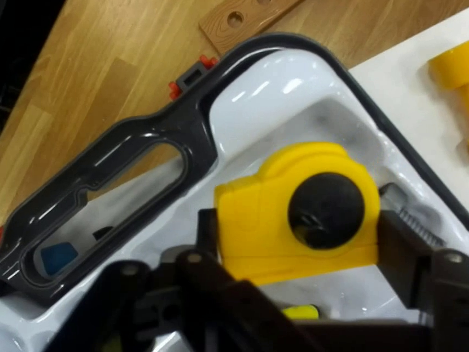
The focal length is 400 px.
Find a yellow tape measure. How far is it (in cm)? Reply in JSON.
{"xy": [299, 210], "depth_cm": 15.1}
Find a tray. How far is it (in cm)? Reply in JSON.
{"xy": [279, 97], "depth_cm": 18.0}
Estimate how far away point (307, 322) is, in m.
0.099
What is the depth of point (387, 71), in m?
0.222
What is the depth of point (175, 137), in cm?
19.3
